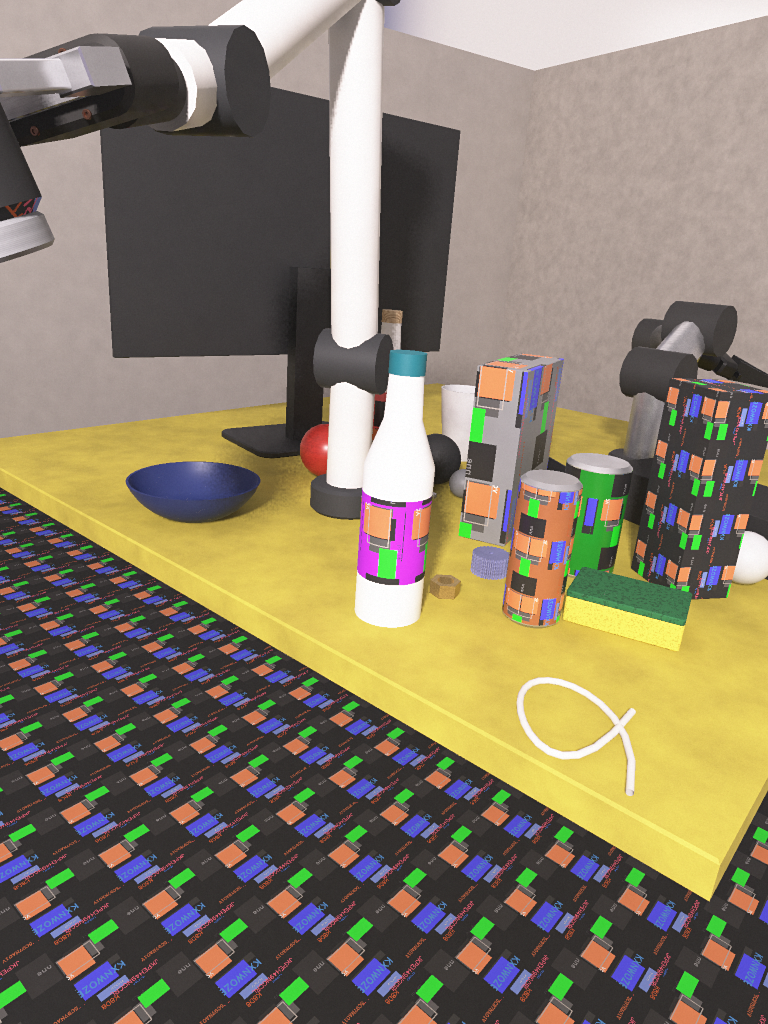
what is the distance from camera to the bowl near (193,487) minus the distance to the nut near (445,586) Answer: 220 mm
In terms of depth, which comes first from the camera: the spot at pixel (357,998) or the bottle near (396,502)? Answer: the bottle near (396,502)
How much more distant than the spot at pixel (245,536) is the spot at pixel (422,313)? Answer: 493 mm
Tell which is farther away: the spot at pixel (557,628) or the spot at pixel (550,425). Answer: the spot at pixel (550,425)
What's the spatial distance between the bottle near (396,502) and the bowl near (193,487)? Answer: 401 mm
